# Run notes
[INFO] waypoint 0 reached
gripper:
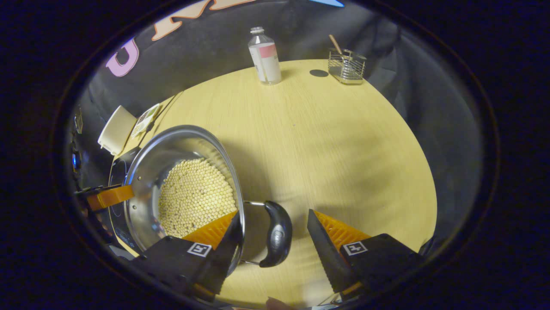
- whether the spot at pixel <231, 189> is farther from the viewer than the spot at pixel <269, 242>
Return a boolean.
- true
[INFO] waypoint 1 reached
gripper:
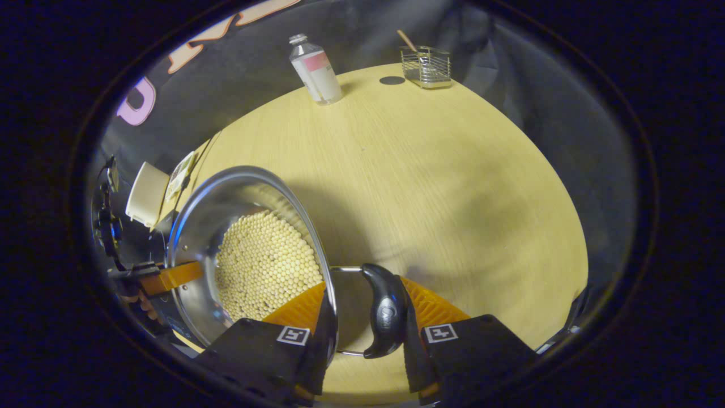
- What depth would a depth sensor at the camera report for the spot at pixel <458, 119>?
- about 23cm
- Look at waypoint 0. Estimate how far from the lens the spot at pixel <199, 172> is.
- about 22cm
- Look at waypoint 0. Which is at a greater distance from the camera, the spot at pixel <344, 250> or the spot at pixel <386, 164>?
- the spot at pixel <386, 164>
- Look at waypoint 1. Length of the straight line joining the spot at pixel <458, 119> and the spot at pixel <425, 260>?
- about 25cm
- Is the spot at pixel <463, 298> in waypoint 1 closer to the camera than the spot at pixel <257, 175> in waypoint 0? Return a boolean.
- true
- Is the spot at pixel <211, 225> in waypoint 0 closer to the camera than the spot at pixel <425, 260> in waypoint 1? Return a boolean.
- true
